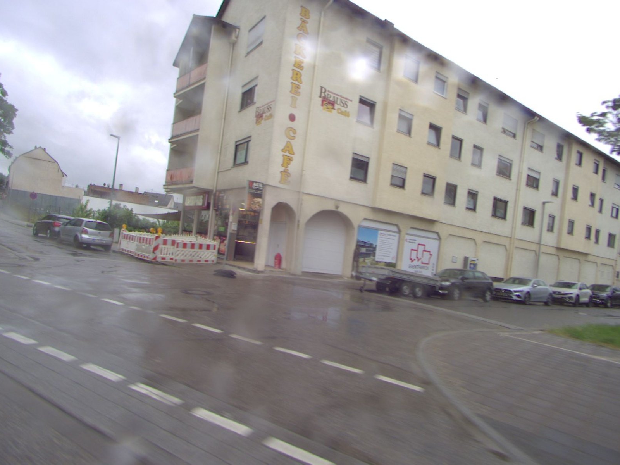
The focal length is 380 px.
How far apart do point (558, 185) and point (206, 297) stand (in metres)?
32.7

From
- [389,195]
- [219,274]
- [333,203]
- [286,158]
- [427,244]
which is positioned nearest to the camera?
[219,274]

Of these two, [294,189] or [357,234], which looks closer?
[294,189]

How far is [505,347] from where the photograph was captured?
7587 millimetres

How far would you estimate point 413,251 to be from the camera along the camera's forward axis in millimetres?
22074

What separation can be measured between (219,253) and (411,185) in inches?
434

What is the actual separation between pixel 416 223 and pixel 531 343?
45.6 feet

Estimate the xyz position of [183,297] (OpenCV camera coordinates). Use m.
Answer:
(-2.66, 1.32, 7.92)

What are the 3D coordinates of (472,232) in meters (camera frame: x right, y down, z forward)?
(10.48, 0.03, 25.18)

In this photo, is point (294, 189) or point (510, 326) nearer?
point (510, 326)

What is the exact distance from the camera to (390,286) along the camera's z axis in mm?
16157

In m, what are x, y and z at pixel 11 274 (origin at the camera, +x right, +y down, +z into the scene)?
(-6.36, 0.85, 7.91)

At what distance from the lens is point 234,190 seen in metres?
19.2

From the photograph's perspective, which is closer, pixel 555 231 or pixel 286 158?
pixel 286 158

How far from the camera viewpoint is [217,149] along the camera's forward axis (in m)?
21.1

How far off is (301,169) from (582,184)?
2833 centimetres

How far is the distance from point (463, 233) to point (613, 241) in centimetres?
2512

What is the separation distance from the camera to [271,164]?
1642cm

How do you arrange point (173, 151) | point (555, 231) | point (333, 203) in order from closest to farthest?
1. point (333, 203)
2. point (173, 151)
3. point (555, 231)

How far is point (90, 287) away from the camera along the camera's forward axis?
24.9 feet

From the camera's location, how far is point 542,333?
1034cm

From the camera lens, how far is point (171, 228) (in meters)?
30.5

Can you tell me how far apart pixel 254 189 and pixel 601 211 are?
36.2m
